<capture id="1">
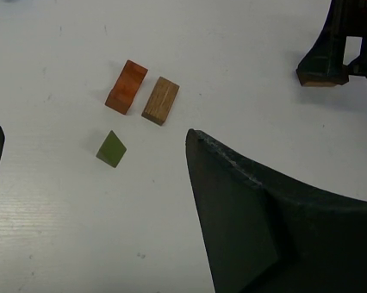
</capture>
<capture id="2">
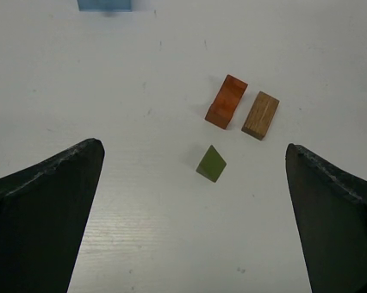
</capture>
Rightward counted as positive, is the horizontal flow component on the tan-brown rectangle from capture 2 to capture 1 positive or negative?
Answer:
negative
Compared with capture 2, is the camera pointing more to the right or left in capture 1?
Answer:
right
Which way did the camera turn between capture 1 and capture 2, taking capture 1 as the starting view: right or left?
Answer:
left
